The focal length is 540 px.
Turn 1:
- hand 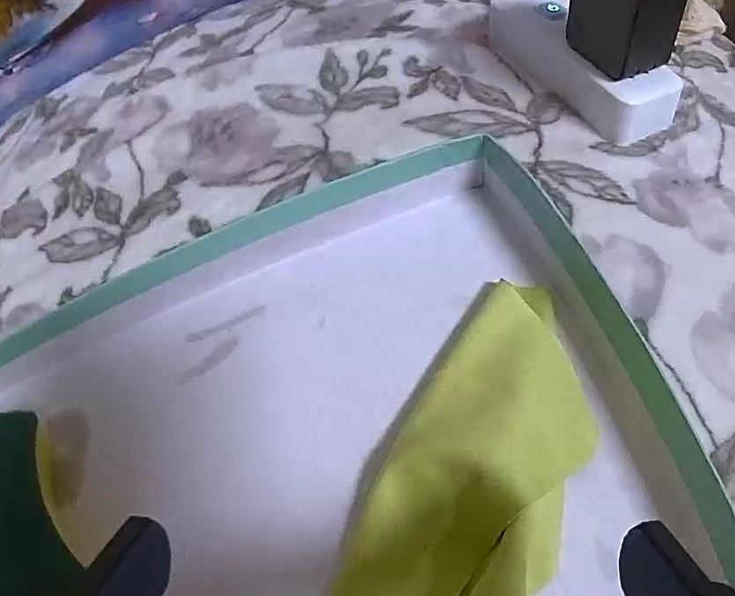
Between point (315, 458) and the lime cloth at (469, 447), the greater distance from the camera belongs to point (315, 458).
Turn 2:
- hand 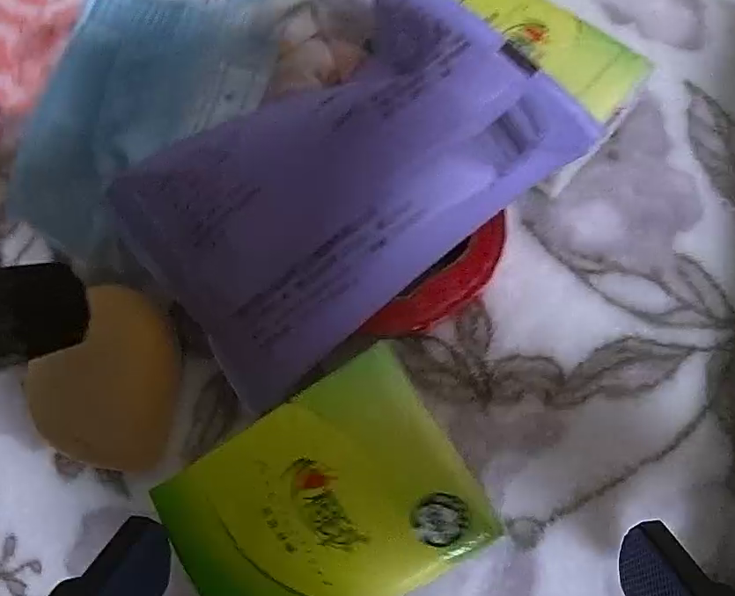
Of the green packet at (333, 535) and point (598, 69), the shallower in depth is the green packet at (333, 535).
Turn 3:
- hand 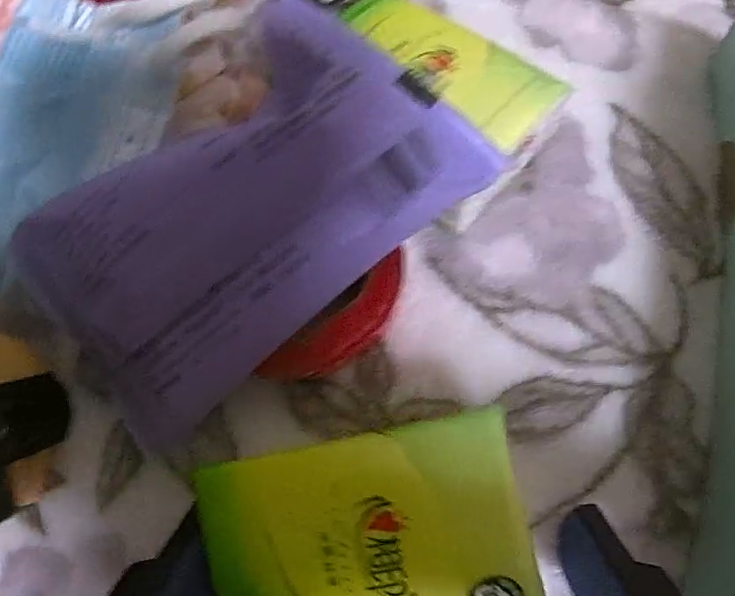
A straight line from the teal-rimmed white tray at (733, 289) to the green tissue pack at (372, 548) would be 0.11 m long.
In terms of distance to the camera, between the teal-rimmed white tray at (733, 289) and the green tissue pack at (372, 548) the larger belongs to the teal-rimmed white tray.
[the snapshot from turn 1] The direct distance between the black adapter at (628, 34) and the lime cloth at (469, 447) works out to 0.19 m.
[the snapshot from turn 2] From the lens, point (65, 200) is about 0.12 m away.
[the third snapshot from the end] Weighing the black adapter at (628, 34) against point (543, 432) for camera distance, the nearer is point (543, 432).
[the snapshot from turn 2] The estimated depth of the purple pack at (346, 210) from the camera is 0.10 m.
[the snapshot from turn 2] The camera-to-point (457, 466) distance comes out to 0.09 m.
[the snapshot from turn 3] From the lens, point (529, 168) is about 0.14 m away.
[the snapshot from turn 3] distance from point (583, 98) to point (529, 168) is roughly 0.03 m
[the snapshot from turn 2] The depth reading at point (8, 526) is 0.13 m.
